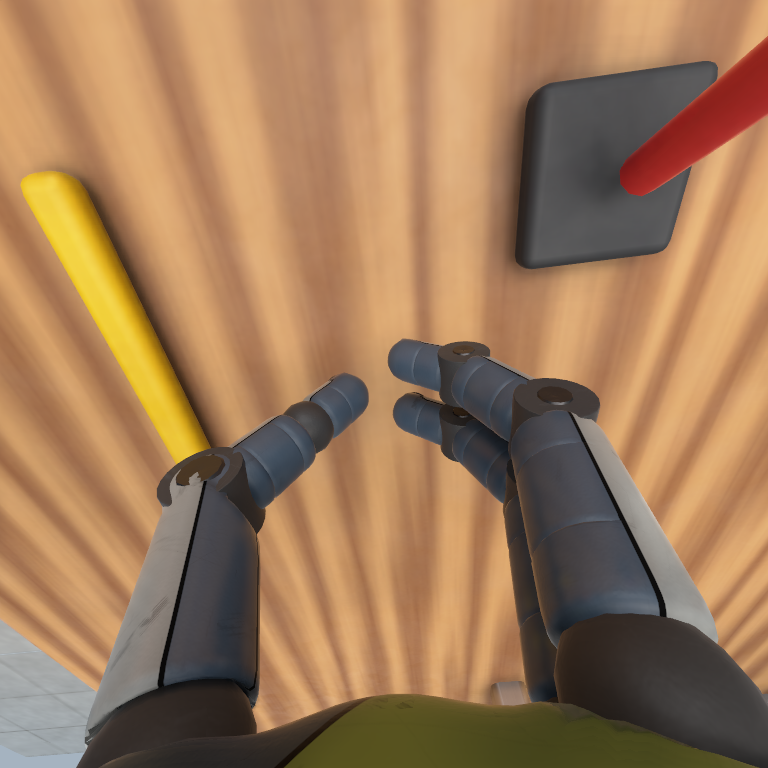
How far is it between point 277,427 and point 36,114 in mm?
175

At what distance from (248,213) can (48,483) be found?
24.8cm

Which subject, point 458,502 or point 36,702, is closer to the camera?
point 458,502

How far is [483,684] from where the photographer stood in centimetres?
42.6

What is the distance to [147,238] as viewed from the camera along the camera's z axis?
0.160m

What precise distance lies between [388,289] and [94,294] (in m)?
0.142

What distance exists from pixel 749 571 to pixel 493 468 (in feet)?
1.391

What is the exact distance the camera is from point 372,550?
0.284 metres

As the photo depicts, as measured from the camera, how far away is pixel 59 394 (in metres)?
0.201

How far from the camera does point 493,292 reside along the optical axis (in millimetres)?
178

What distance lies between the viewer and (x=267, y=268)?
16.8 cm

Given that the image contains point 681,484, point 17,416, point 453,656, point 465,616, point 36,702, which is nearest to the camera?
point 17,416

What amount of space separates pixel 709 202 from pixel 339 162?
0.592 feet

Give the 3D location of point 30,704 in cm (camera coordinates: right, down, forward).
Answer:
(-261.5, 237.1, 240.7)

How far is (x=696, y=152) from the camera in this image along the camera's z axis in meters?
0.100

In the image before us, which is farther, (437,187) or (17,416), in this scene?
(17,416)

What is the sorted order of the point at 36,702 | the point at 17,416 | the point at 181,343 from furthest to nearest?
the point at 36,702, the point at 17,416, the point at 181,343

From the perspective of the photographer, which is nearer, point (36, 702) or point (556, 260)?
point (556, 260)

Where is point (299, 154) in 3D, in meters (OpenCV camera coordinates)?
(-0.038, -0.103, 0.145)

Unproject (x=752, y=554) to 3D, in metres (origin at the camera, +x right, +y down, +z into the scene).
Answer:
(0.342, 0.158, 0.302)

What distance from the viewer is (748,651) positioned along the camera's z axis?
1.314ft

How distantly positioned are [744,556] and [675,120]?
40.0cm

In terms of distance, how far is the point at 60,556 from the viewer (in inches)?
10.86
